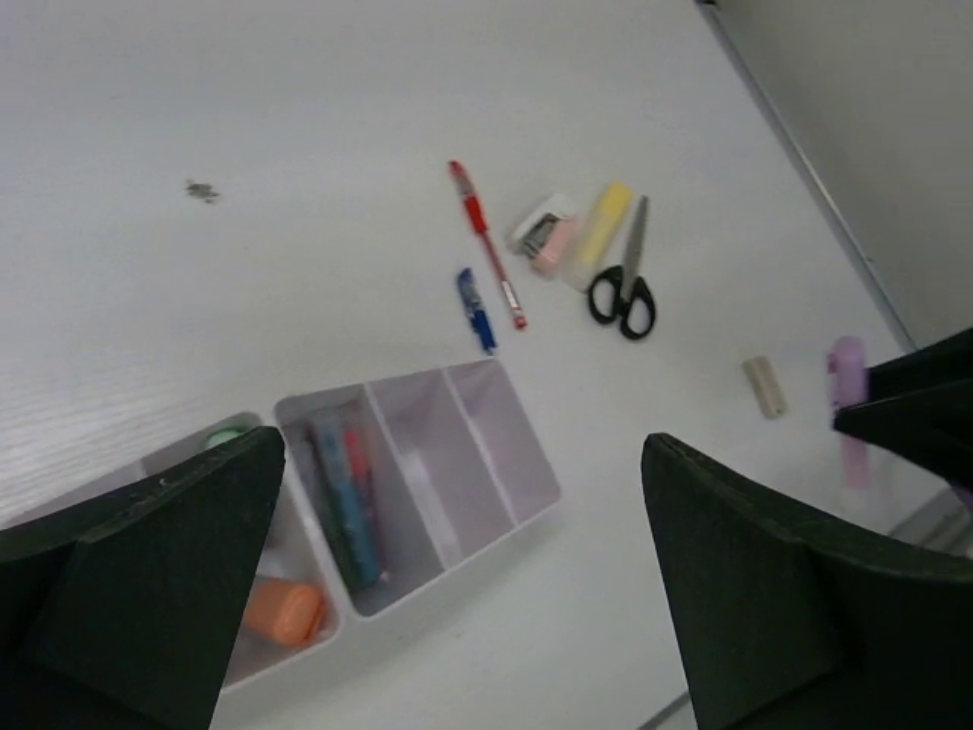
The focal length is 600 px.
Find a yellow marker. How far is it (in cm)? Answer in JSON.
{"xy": [589, 250], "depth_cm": 48.8}
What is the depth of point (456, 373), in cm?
33.4
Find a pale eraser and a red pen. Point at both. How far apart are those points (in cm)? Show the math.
Pale eraser: at (757, 368), depth ≈ 51.9 cm
Red pen: at (467, 193), depth ≈ 47.2 cm
Difference across the image ≈ 28.9 cm
Depth difference = 51.9 − 47.2 = 4.7 cm
Distance = √(difference across the image² + depth difference²) = √(28.9² + 4.7²) = 29.3 cm
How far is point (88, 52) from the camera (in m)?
0.40
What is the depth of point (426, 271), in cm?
43.9
